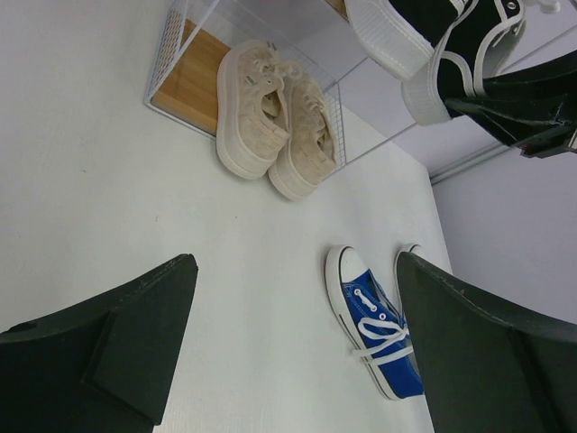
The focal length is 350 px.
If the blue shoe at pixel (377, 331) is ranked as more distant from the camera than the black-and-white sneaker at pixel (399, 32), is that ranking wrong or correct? Correct
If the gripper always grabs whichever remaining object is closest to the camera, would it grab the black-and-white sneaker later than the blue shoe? No
